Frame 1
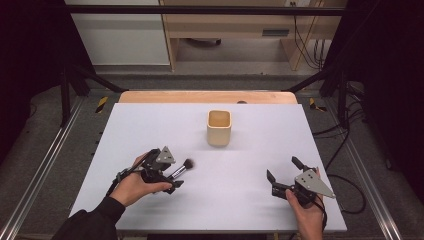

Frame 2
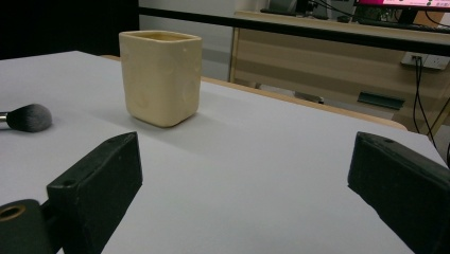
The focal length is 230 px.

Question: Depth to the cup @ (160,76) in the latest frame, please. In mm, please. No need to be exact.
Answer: The camera is 258 mm from the cup @ (160,76) in the latest frame.

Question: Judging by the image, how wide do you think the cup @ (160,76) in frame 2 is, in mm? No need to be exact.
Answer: Around 99 mm across.

